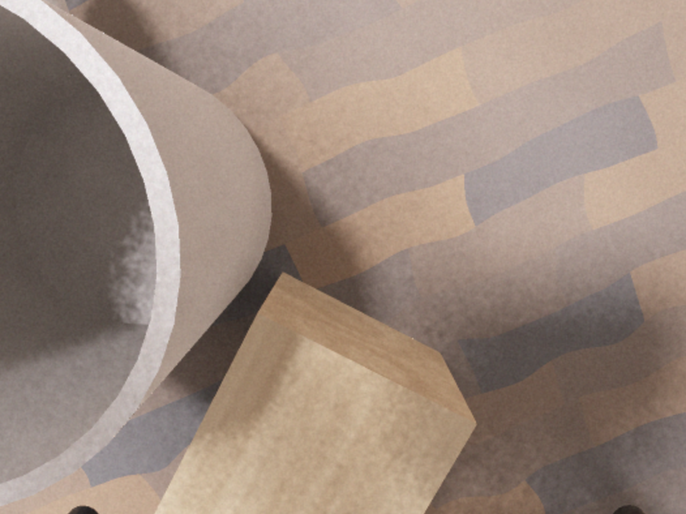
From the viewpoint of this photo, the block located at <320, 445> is 131 millimeters away.
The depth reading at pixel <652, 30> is 169 millimeters.
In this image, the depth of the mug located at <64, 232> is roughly 173 millimeters.
